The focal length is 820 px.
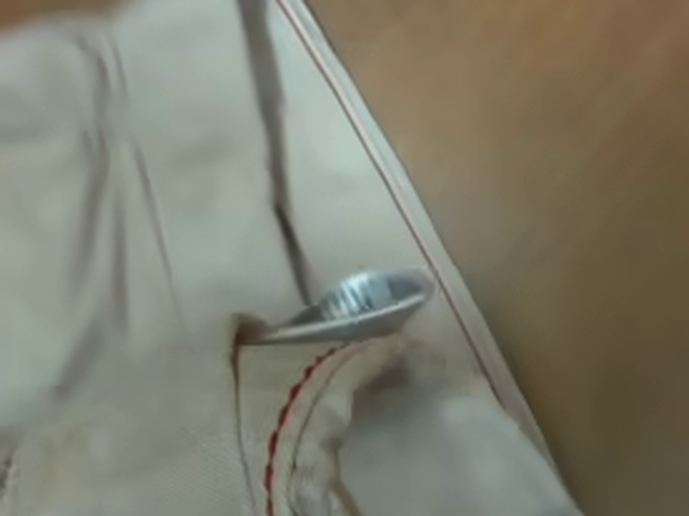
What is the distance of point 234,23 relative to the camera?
26.1 cm

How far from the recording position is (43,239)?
0.829 feet

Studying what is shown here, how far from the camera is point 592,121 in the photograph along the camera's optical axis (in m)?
0.248

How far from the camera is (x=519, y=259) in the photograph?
0.249 meters

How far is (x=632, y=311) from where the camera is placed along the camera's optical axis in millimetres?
244

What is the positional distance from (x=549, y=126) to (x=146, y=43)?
0.129 m

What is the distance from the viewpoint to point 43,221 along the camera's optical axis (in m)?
0.254

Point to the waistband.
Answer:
(306,442)

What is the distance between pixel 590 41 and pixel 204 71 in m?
0.118

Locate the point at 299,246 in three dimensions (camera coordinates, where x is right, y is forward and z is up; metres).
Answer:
(-0.014, 0.256, 0.003)

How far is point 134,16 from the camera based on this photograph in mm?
267

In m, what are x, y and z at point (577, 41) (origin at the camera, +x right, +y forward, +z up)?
(0.069, 0.250, 0.064)

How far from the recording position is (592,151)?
24.7cm

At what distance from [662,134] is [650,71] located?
19mm

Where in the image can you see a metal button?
(357, 304)

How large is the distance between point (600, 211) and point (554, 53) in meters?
0.049
